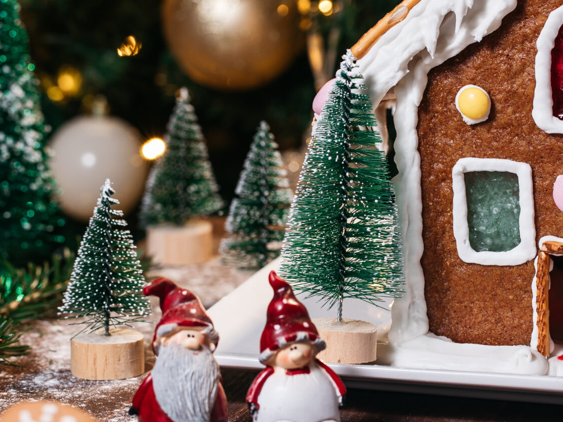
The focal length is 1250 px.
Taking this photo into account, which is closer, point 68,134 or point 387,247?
point 387,247

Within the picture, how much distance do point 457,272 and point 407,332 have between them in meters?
0.11

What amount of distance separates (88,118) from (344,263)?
41.8 inches

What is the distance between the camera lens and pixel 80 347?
1775 mm

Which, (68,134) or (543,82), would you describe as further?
(68,134)

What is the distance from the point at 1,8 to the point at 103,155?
1.38ft

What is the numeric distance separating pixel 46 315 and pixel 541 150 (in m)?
0.89

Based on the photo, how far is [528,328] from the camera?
5.63 ft

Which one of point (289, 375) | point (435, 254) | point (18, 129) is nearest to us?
point (289, 375)

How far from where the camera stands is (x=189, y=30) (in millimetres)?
2444

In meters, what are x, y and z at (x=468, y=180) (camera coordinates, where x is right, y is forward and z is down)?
(0.26, 1.73, -0.04)

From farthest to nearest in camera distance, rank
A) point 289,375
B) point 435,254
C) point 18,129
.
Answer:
point 18,129 → point 435,254 → point 289,375

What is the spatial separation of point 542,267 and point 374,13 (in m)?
0.96

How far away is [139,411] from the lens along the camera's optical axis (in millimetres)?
1492

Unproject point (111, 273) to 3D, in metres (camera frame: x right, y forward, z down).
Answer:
(-0.24, 1.81, 0.09)

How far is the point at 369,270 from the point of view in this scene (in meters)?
1.69

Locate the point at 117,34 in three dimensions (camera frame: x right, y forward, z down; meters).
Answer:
(-0.36, 2.79, -0.39)

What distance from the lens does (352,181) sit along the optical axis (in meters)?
1.68

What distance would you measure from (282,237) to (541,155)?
0.68 meters

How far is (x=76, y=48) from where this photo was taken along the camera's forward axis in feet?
8.81

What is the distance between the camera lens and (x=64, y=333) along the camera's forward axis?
6.60ft

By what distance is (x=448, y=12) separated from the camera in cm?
165
